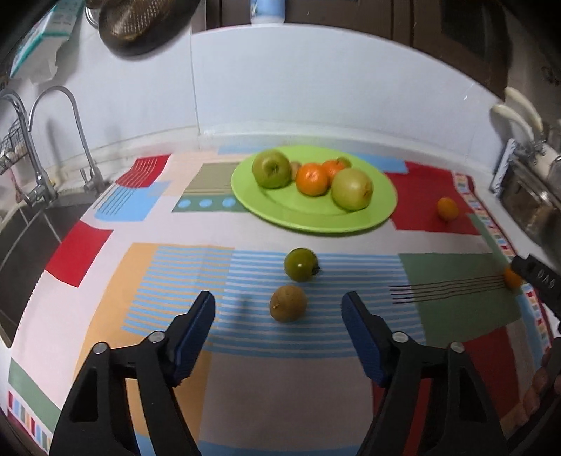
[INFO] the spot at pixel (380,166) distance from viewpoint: 33.5 centimetres
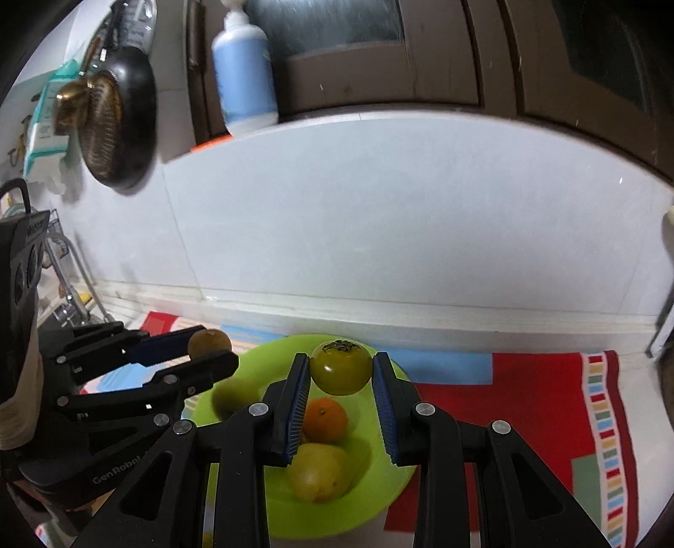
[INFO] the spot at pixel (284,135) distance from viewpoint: 19.9 centimetres
